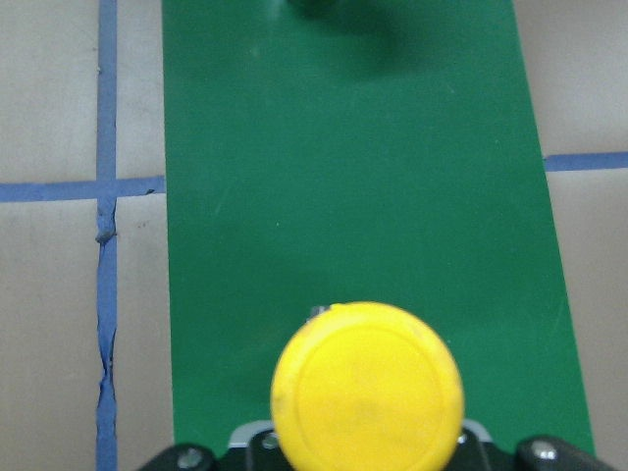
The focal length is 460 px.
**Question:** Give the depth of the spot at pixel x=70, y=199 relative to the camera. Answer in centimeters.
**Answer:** That's 24.0 centimeters.

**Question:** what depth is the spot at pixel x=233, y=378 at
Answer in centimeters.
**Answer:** 16.0 centimeters from the camera.

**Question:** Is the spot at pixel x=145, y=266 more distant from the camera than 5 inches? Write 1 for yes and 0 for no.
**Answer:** 1

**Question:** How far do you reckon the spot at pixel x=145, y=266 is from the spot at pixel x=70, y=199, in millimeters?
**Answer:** Roughly 54 millimeters in a straight line.

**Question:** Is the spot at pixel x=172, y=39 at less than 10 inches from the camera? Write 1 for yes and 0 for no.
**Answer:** 1

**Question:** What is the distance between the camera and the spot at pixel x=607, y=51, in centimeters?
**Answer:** About 27.8 centimeters.

